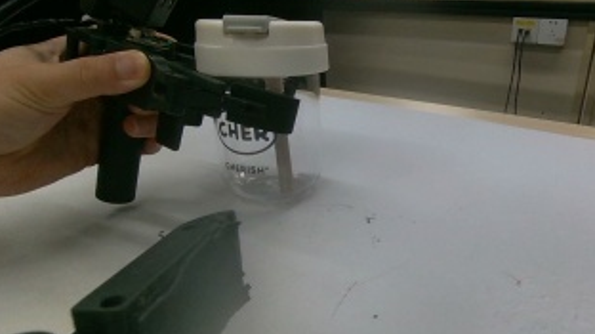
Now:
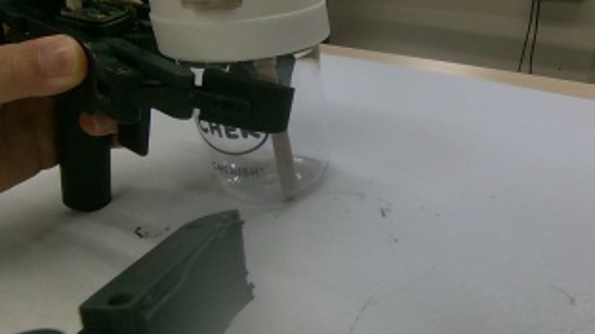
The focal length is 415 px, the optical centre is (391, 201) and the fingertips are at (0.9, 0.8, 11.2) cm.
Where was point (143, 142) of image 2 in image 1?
[177, 139]
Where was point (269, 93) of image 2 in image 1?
[281, 101]
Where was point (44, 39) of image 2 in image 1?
[120, 52]
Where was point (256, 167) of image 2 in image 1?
[262, 166]
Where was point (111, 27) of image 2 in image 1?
[163, 53]
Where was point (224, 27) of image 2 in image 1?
[252, 52]
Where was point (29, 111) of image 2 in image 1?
[84, 116]
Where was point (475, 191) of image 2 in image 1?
[449, 205]
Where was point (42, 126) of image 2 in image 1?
[91, 130]
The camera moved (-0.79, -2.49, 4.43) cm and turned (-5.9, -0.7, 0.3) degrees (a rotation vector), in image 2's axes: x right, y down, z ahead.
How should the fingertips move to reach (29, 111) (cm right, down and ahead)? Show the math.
Match in image 1: (84, 116)
Lens distortion: small
Without the rotation = (84, 116) rotated by (5.9, 0.7, -0.3) degrees = (83, 73)
Parallax in x = 83 − 29 = 54 px
Pixels from centre = 83 − 391 = -308 px
Depth = (focal length × move right − pixels from centre × move ahead) / parallax = (415 × (-0.79) − (-308) × 4.43) / 54 = (-327.85 − (-1364.44)) / 54 = 1036.59 / 54 = 19.2 cm
Right of the camera ≈ -16.9 cm
Down from the camera ≈ -4.2 cm
From the fingertips = (right, down, depth) − fingertips = (-16.9, -4.2, 19.2) − (0.9, 0.8, 11.2) = (-17.8, -5.0, 8.0) cm
Between the fingers? no
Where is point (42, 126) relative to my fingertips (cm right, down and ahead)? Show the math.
Match in image 1: (91, 130)
Lens distortion: small
Without the rotation = (91, 130) rotated by (5.9, 0.7, -0.3) degrees = (91, 88)
Parallax in x = 91 − 42 = 49 px
Pixels from centre = 91 − 391 = -300 px
Depth = (focal length × move right − pixels from centre × move ahead) / parallax = (415 × (-0.79) − (-300) × 4.43) / 49 = (-327.85 − (-1329)) / 49 = 1001.15 / 49 = 20.4 cm
Right of the camera = (x − centre x) × depth / focal length = (42 − 391) × 20.4 / 415 = -17.2 cm
Down from the camera = (y − centre y) × depth / focal length = (126 − 201) × 20.4 / 415 = -3.7 cm
From the fingertips = (right, down, depth) − fingertips = (-17.2, -3.7, 20.4) − (0.9, 0.8, 11.2) = (-18.1, -4.5, 9.2) cm
Between the fingers? no
